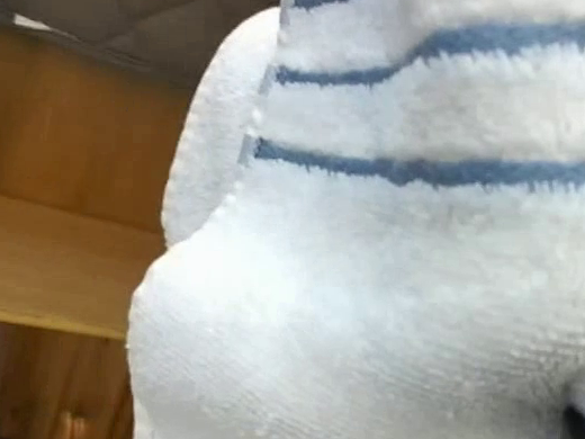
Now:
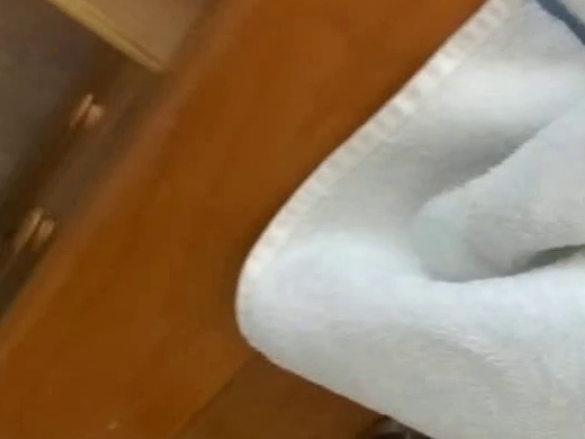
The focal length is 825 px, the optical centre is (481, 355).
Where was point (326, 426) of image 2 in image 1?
out of view
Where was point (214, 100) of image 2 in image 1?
hidden
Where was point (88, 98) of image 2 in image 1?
hidden
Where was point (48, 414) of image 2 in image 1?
out of view
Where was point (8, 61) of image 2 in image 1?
out of view
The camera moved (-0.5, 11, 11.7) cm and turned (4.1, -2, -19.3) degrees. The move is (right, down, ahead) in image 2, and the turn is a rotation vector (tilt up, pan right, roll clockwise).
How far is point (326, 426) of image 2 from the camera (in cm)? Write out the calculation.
Same point in image 1: out of view, so can't triangulate
Depth by eye ≈ 39.3 cm
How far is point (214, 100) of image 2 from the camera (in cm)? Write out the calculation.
Same point in image 1: hidden, so can't triangulate
Depth by eye ≈ 28.1 cm
